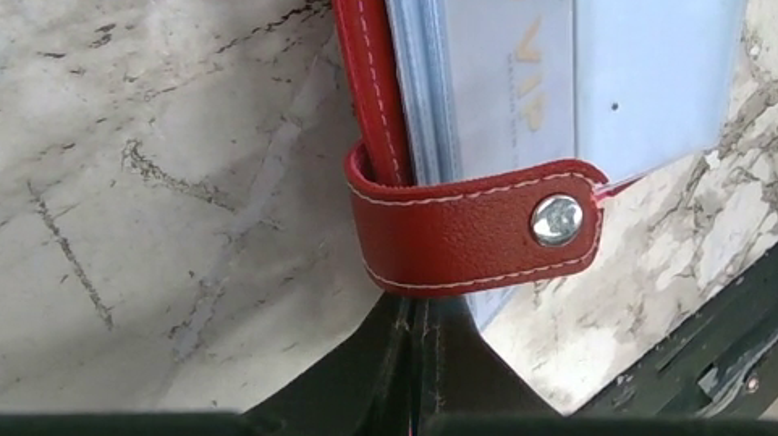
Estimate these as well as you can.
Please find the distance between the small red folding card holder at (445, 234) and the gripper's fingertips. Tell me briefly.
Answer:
The small red folding card holder at (445, 234) sits 3.8 cm from the gripper's fingertips.
